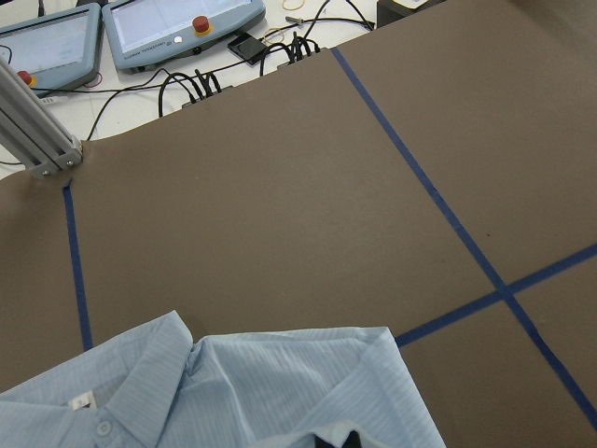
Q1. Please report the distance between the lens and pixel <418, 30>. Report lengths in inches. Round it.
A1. about 24 in

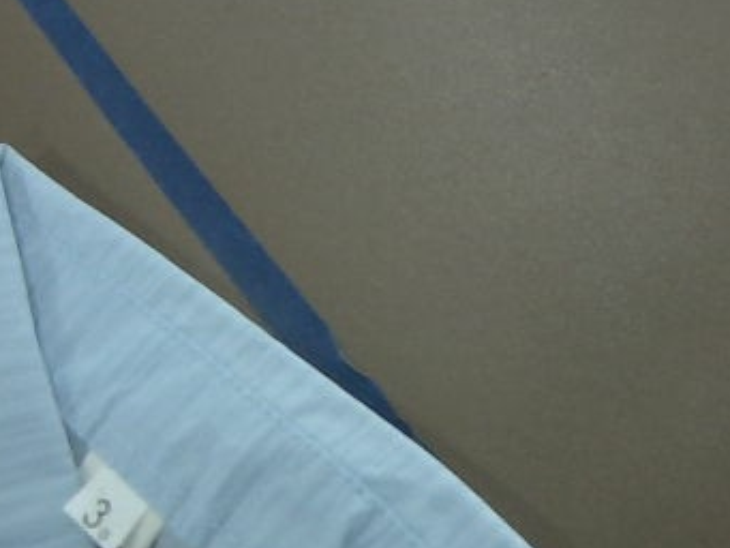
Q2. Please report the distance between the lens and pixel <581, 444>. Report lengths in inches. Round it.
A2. about 7 in

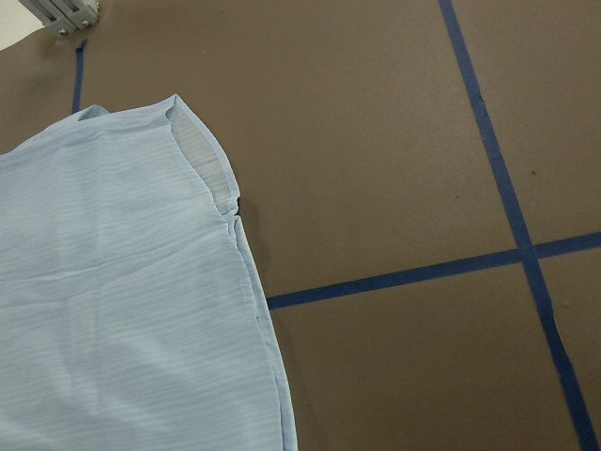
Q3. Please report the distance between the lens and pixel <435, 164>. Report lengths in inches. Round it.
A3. about 13 in

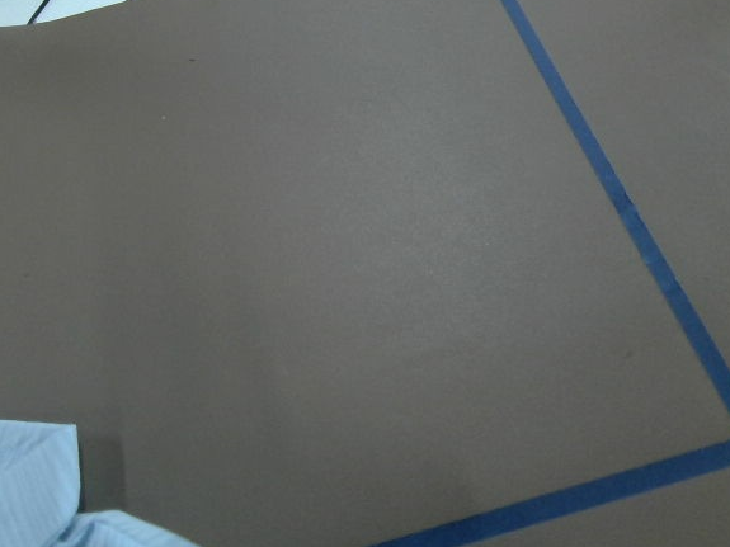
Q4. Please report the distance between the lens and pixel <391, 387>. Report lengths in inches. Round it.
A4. about 11 in

